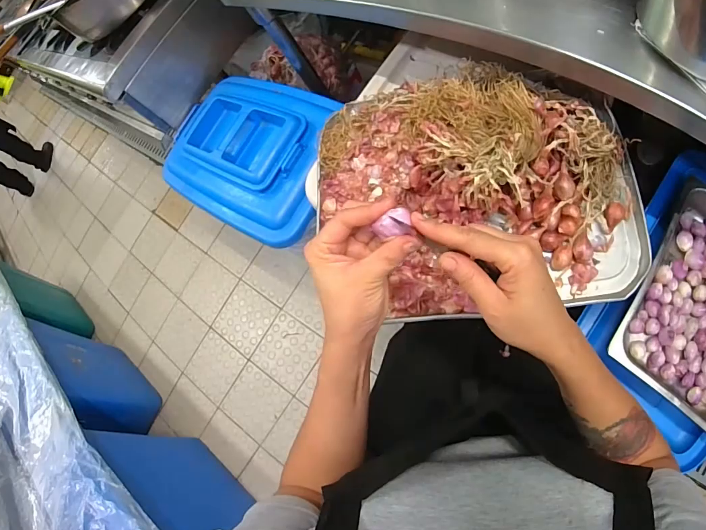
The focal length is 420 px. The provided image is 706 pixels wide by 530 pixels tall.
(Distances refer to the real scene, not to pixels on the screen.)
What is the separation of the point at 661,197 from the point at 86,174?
2.646m

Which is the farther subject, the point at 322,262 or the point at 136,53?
the point at 136,53

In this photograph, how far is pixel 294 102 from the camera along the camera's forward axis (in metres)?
0.812

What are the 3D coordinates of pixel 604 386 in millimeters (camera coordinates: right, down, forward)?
(214, 102, 293)

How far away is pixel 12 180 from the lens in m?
2.352

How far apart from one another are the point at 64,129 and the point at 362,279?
124.08 inches

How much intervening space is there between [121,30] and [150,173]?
1087mm

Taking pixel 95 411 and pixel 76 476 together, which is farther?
pixel 95 411

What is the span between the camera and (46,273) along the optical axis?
1917 millimetres

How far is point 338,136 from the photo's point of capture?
0.616m

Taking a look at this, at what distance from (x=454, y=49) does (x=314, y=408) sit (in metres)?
0.612

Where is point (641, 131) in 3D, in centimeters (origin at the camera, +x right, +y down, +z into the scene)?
(53.4, -23.9, 59.7)

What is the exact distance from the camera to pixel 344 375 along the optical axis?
1.153 feet

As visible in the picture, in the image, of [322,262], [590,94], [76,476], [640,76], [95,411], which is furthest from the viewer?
[95,411]

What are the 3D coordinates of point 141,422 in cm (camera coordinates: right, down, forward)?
(-76.2, 58.1, 129.3)

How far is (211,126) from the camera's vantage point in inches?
34.21

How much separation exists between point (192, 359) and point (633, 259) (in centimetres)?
137.8

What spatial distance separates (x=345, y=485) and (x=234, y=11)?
1.080m

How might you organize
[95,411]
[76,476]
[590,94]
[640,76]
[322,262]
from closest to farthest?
[322,262]
[640,76]
[590,94]
[76,476]
[95,411]

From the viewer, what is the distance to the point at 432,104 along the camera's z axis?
0.532 meters

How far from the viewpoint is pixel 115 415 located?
1160 mm

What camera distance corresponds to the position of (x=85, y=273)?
177.8cm

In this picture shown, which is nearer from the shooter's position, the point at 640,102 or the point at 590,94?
the point at 640,102
